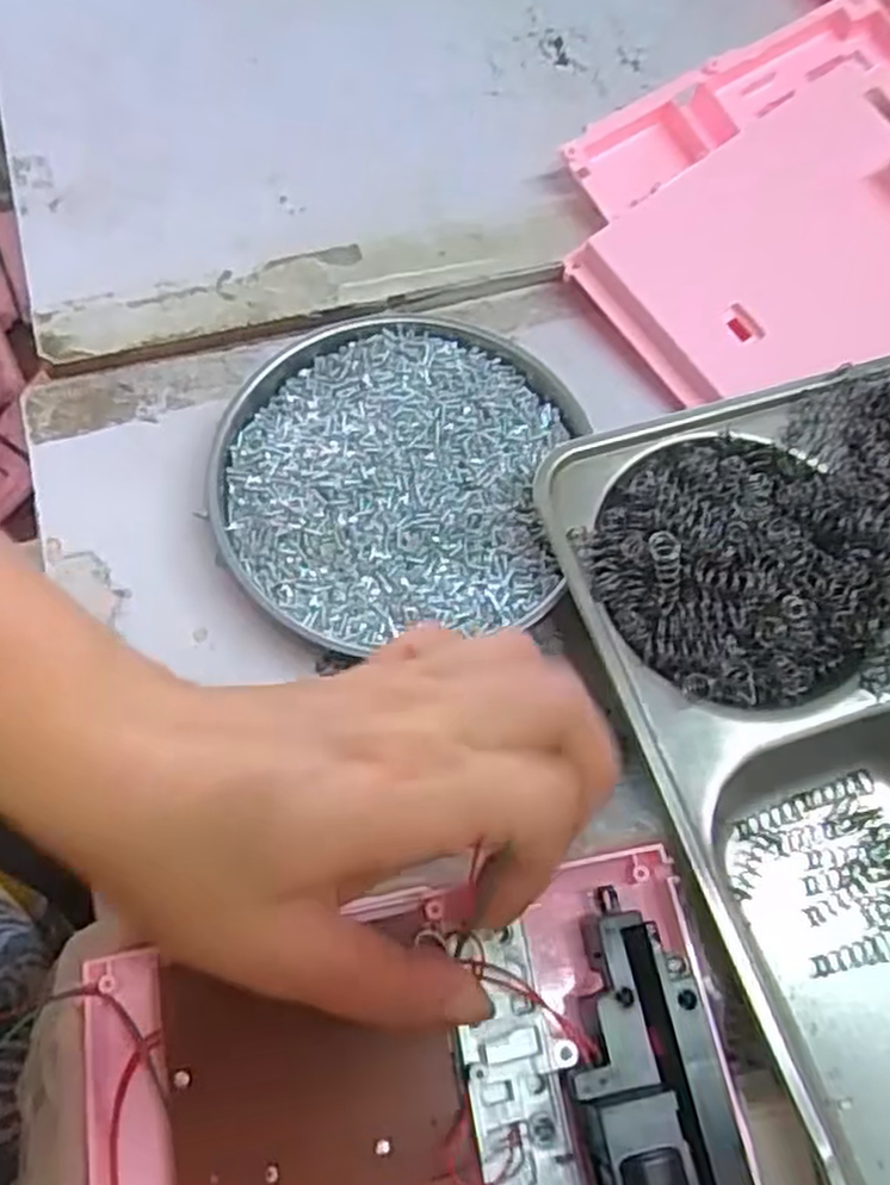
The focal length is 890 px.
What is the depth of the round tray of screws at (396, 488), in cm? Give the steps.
Edges: (217, 431), (590, 431)
True span ~ 13.6 cm
Apparent span = 590 - 217 = 373 px
Distance from the camera = focal length * true span / apparent span = 890 * 13.6 / 373 = 32.5 cm
